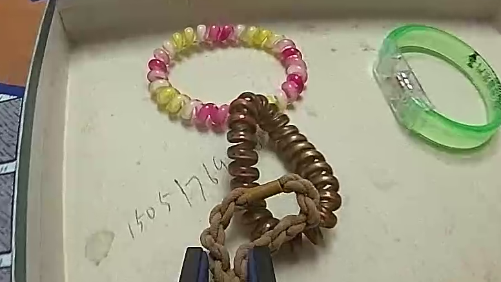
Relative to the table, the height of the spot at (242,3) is 17 mm.
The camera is 142 mm above the table.
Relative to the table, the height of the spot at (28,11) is 0 mm.
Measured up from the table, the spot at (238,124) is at 16 mm.
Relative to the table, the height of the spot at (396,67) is 20 mm.
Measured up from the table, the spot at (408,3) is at 15 mm.
